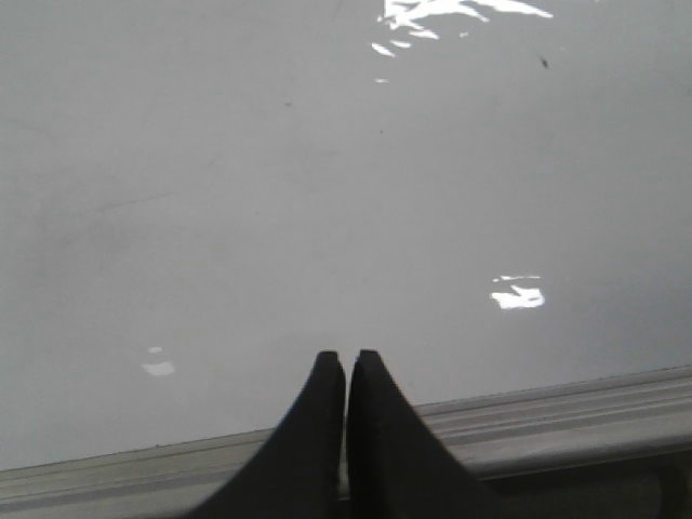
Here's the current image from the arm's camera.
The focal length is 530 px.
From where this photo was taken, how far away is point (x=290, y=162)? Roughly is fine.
approx. 16 cm
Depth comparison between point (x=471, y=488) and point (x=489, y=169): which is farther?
point (x=489, y=169)
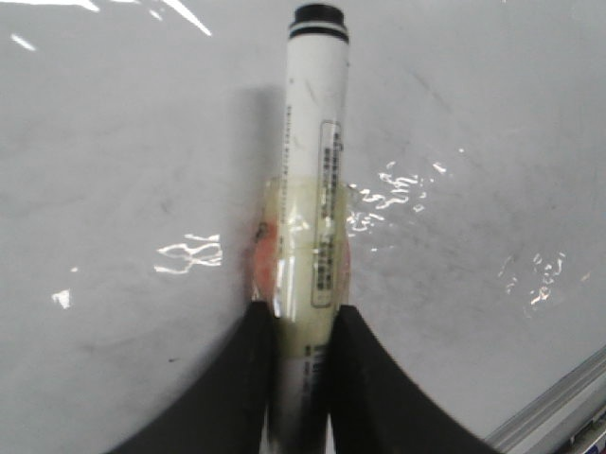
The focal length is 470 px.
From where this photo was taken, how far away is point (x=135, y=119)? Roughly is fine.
approx. 10 cm
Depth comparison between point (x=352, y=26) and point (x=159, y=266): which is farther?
point (x=352, y=26)
